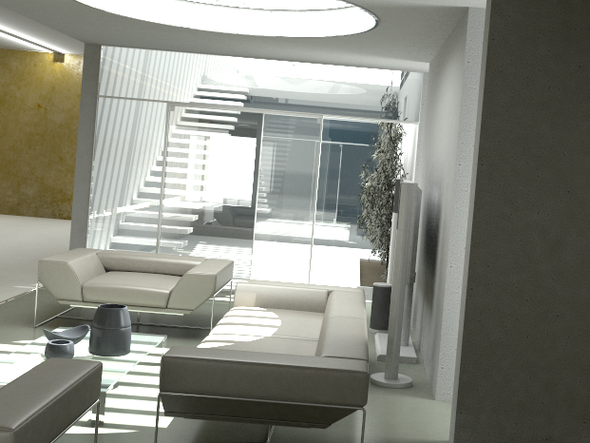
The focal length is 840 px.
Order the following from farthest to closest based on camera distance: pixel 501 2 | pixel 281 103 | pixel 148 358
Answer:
pixel 281 103 → pixel 148 358 → pixel 501 2

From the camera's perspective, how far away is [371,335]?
787 cm

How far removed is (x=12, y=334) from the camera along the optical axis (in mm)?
6963

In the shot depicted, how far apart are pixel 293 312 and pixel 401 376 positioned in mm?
938

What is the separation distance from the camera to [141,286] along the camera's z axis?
716 cm

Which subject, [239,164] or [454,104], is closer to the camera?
[454,104]

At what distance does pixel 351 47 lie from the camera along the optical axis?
8081mm

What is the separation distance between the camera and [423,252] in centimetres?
768

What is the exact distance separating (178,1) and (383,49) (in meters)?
1.98

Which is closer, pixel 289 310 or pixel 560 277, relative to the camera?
pixel 560 277

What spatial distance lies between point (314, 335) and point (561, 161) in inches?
79.6

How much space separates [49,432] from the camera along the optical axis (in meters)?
3.35

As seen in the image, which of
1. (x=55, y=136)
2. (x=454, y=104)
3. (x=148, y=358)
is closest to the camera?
(x=454, y=104)

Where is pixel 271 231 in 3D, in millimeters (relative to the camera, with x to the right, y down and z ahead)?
(-268, 112, 9762)

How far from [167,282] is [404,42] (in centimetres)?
297

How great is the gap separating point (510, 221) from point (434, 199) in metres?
2.35

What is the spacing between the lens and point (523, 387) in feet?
15.4

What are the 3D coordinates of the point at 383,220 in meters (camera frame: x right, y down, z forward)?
(1.09, -0.02, 10.36)

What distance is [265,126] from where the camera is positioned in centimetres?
968

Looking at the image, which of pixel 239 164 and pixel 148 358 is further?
pixel 239 164

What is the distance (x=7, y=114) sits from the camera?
56.5ft

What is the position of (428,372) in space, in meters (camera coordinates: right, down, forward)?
(1.02, 1.15, 6.43)

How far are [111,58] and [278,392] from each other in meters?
6.60
